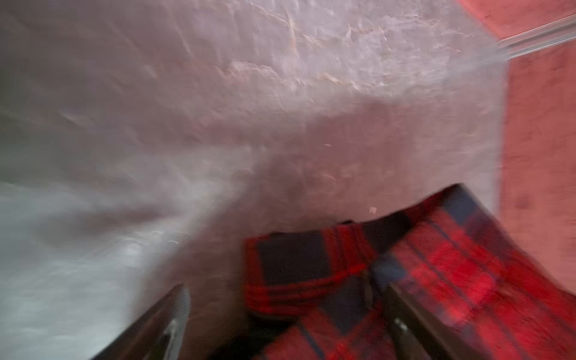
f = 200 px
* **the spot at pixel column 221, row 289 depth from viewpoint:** 0.150 m
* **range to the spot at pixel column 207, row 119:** 0.138 m
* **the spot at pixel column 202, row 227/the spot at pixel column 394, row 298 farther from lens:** the spot at pixel column 202, row 227
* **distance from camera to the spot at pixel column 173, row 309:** 0.084 m
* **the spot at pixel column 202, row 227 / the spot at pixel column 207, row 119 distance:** 0.070 m
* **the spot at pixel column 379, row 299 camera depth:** 0.103 m
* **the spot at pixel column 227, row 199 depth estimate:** 0.148 m
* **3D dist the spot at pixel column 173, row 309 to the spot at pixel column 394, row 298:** 0.092 m
